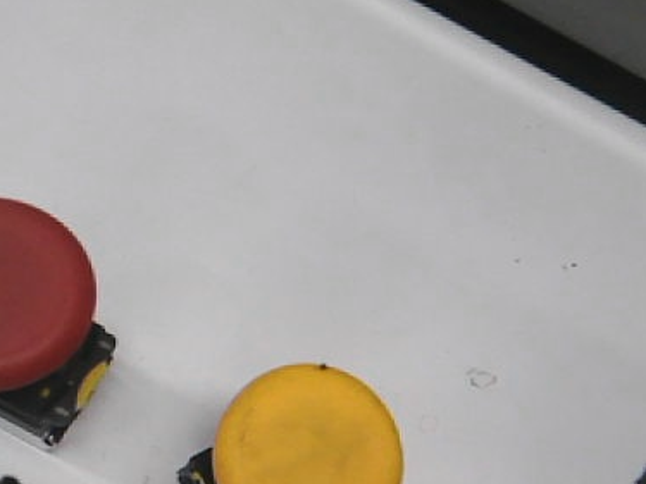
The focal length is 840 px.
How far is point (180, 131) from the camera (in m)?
0.259
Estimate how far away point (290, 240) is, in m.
0.258
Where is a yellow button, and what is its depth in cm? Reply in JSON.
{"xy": [309, 446], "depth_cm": 16.5}
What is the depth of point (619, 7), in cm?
27.1
